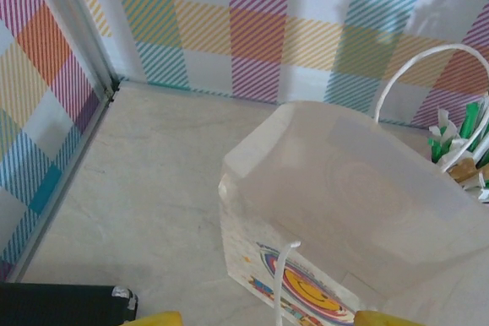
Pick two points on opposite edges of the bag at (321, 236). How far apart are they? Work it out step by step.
True size ≈ 26.3 cm
Endpoints: (224, 255), (482, 205)
Size in pixels = √((482 - 224)² + (255 - 205)²) = 263 px
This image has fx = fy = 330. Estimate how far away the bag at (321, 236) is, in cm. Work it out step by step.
Distance = focal length · true size / size in pixels = 330 · 26.3 / 263 = 33.0 cm
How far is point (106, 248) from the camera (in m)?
0.490
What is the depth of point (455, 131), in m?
0.348
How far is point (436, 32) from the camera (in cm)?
48.0
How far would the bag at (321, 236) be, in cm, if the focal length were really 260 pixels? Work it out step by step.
Distance = focal length · true size / size in pixels = 260 · 26.3 / 263 = 26.0 cm
